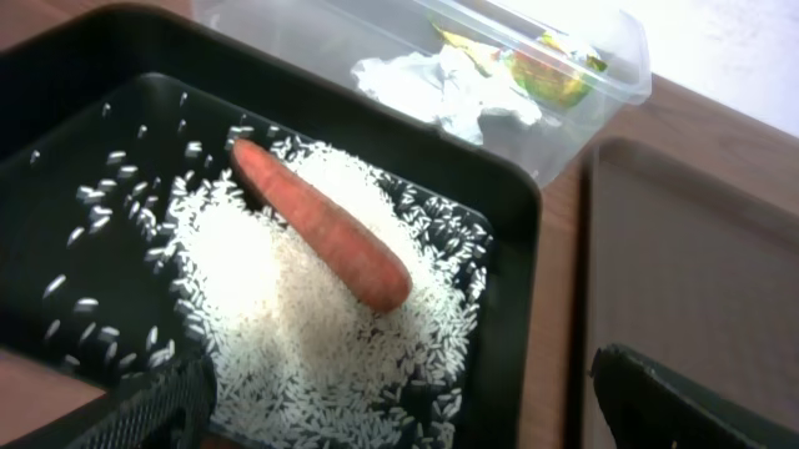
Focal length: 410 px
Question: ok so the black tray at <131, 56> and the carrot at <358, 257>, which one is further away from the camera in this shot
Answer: The black tray

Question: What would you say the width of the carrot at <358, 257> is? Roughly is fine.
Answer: 2cm

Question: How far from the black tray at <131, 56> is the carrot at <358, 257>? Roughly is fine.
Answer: 20cm

